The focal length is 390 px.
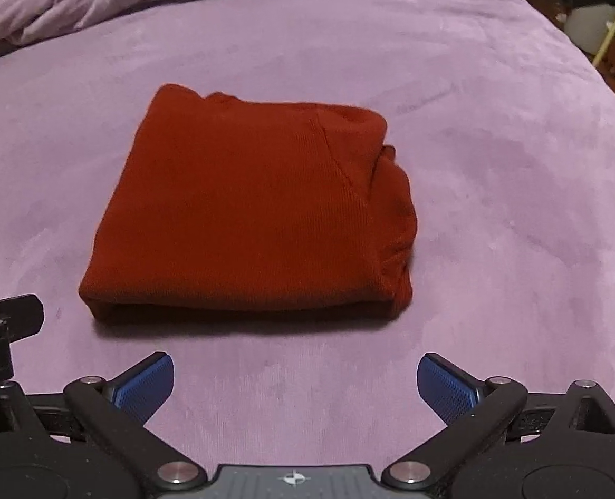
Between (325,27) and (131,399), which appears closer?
(131,399)

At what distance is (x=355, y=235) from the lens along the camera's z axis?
0.249 meters

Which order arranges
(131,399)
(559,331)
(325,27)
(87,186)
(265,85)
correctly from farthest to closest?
(325,27) → (265,85) → (87,186) → (559,331) → (131,399)

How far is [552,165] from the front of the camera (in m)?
0.347

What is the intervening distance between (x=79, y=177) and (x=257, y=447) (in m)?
0.351

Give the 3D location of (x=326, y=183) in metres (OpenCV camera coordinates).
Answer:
(0.014, -0.046, 0.273)

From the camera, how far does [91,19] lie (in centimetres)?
76.9

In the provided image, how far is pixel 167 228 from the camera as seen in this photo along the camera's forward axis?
264 mm

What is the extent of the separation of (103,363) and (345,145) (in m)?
0.247

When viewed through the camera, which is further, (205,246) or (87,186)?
(87,186)

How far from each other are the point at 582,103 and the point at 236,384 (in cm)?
54.8

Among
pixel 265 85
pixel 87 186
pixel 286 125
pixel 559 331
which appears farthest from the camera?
pixel 265 85

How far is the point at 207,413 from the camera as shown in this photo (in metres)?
0.225

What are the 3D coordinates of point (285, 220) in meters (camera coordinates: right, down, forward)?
(-0.014, -0.019, 0.260)

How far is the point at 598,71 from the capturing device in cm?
150.6

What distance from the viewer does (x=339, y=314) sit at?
264 mm

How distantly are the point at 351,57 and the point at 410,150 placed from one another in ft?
0.705

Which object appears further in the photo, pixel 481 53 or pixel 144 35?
pixel 144 35

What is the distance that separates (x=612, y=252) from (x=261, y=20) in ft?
2.103

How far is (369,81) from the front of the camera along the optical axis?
453 mm

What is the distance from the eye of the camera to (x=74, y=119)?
0.470 metres

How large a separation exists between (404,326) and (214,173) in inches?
6.95

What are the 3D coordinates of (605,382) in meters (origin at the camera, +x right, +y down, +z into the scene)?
(0.200, 0.086, 0.195)
